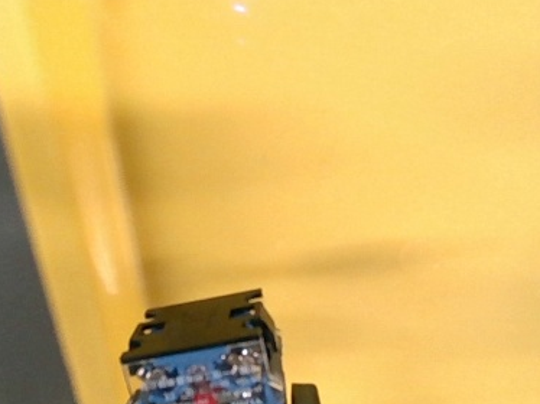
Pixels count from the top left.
Q: Where along the depth axis is the black-blue button at (205, 378), counting from the camera? Use inches.
A: The depth is 4.9 inches.
Q: Give me the range from the camera to point (247, 23). Use inches.
A: That's 7.2 inches.
Q: Point (508, 319) — depth? Use inches.
A: I'd say 9.0 inches.
Q: Give me the direct distance from point (236, 228) to point (508, 319). Use inches.
A: Best guess: 4.6 inches.
